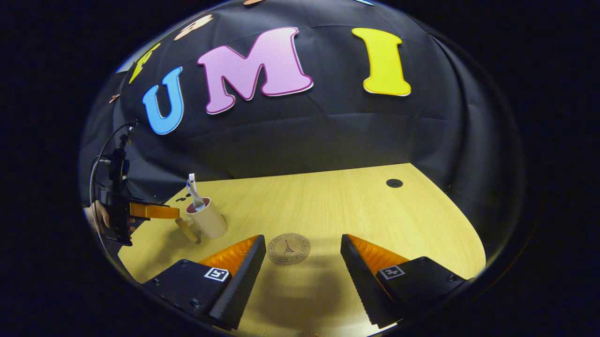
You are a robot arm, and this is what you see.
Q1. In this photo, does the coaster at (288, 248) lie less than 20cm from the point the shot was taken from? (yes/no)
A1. No

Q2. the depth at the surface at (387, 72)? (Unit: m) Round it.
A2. 0.30

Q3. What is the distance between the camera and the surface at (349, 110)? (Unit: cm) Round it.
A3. 41

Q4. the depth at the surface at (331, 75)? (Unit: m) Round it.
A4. 0.34

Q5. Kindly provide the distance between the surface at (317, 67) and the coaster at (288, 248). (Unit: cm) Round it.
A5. 53

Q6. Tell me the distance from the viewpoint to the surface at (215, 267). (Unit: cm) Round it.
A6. 8

